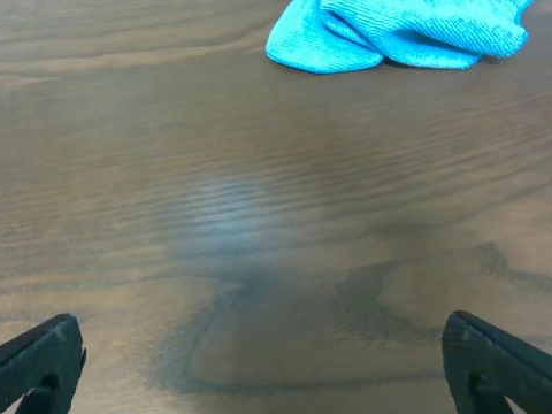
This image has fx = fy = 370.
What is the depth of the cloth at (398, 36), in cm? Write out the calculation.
Actual size ~ 16.6 cm
Opposite edges: (269, 36), (527, 36)
Apparent size = 527 - 269 = 258 px
Depth = focal length * actual size / apparent size = 370 * 16.6 / 258 = 23.8 cm
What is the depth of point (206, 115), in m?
0.249
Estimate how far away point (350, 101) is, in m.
0.253
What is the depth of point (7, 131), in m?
0.245
